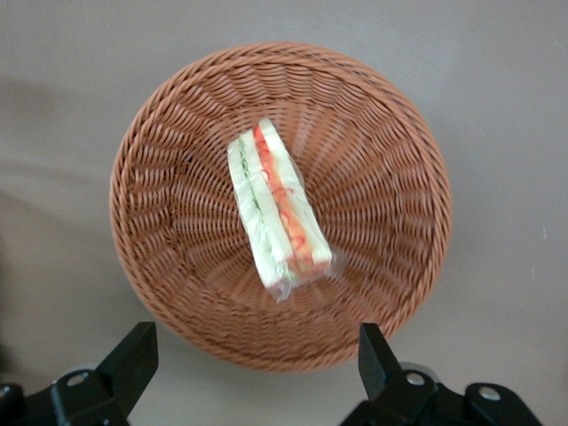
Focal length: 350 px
I can touch the basket at pixel (169, 160) with my fingertips by moving 3.7 inches left, 3.1 inches up and 6.6 inches forward.
The approach depth from the fingertips to the sandwich at pixel (277, 209) is about 3.2 inches.
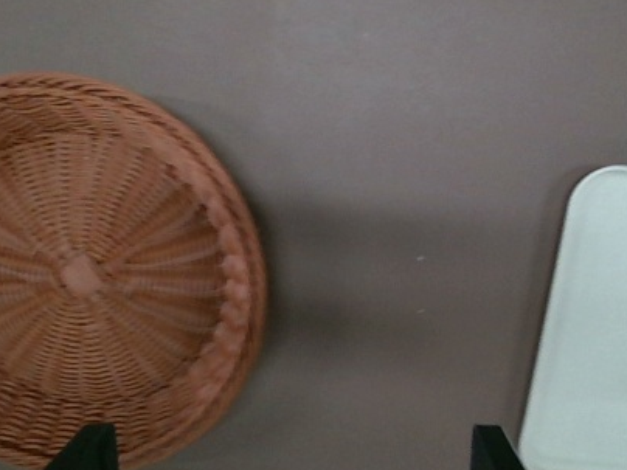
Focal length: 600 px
The approach depth from the fingertips to the way round at pixel (59, 269) is about 11.8 inches.
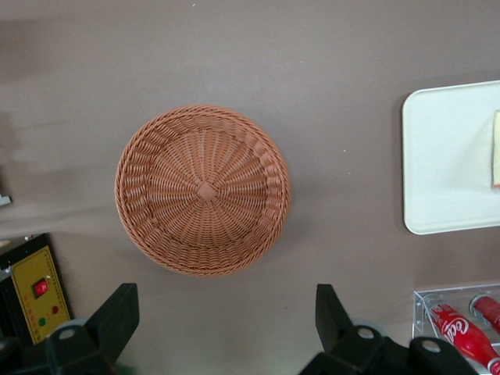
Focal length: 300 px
The approach depth from the fingertips to the basket at pixel (203, 190) is about 15.2 inches.
